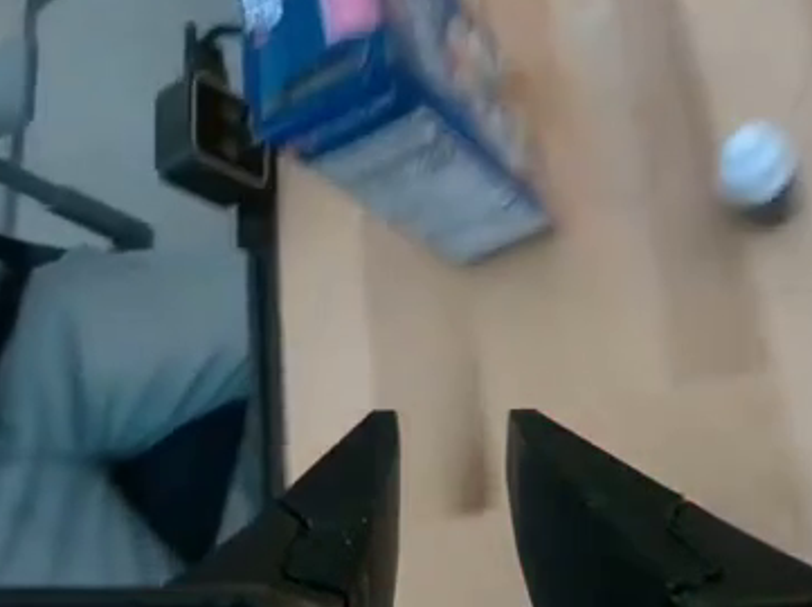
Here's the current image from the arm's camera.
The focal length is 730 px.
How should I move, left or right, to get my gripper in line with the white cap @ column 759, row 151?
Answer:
Right.
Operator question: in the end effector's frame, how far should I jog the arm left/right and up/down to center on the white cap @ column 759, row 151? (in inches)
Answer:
Right by 3.5 inches, then up by 1.2 inches.
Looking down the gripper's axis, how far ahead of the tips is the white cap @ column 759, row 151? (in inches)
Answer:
3.9 inches.
